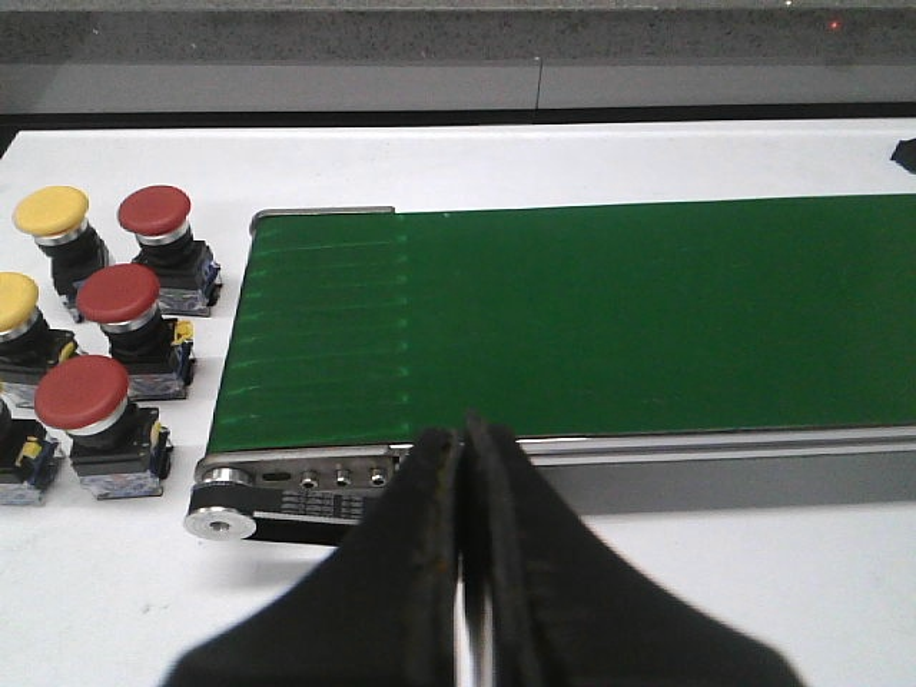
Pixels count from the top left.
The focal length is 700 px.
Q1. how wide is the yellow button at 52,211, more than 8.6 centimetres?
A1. No

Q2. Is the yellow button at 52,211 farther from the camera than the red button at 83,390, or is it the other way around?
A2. The yellow button

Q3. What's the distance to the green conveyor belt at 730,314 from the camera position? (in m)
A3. 0.34 metres

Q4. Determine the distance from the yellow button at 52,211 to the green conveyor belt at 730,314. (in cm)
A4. 36 centimetres

